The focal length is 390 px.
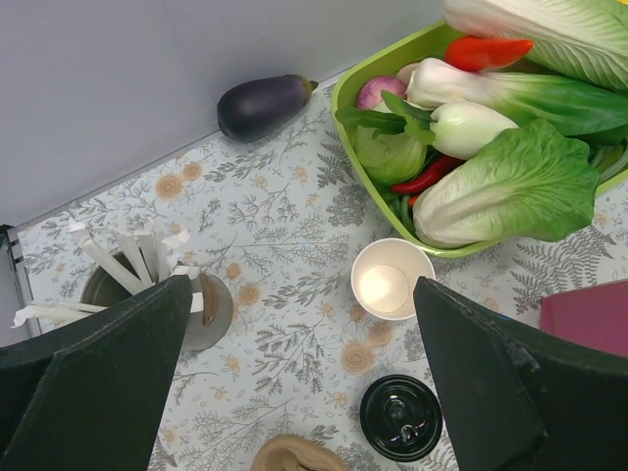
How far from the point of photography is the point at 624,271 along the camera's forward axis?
1.539 ft

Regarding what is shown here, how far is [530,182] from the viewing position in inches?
14.56

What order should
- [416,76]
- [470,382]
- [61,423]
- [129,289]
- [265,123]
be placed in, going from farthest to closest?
1. [265,123]
2. [416,76]
3. [129,289]
4. [470,382]
5. [61,423]

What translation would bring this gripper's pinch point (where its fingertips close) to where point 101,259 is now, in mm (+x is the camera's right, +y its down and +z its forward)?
(-187, 1, 203)

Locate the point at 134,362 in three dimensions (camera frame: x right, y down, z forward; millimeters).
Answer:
(-46, 33, 102)

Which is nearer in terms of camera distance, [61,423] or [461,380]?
[61,423]

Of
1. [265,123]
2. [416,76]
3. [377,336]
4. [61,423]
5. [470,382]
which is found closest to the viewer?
[61,423]

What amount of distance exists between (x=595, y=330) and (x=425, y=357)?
0.592 feet

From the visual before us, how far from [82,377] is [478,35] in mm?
498

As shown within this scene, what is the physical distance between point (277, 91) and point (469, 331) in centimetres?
47.8

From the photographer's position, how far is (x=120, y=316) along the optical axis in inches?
3.90

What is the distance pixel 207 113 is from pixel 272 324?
31.2cm

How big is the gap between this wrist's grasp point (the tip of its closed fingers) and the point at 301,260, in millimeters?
366

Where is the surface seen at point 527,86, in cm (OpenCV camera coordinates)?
(24.3, -16.7, 41.8)

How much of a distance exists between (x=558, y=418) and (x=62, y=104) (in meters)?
0.530

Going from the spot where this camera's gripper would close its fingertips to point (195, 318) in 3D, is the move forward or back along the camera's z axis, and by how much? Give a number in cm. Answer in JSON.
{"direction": "forward", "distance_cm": 24.7}

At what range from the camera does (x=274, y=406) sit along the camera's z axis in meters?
0.472

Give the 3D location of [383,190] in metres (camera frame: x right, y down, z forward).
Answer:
(0.093, -0.058, 0.469)

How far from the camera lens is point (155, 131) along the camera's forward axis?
1.775 feet

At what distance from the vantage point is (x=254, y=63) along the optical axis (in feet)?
1.676

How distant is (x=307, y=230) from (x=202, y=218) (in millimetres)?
151

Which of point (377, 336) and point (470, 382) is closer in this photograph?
point (470, 382)

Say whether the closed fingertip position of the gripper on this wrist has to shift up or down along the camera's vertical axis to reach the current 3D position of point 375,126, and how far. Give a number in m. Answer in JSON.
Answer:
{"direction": "up", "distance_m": 0.135}

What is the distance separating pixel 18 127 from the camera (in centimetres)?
44.1

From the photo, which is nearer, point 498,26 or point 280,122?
point 498,26

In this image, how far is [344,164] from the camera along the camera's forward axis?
54.3 centimetres

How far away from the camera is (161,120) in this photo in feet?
1.731
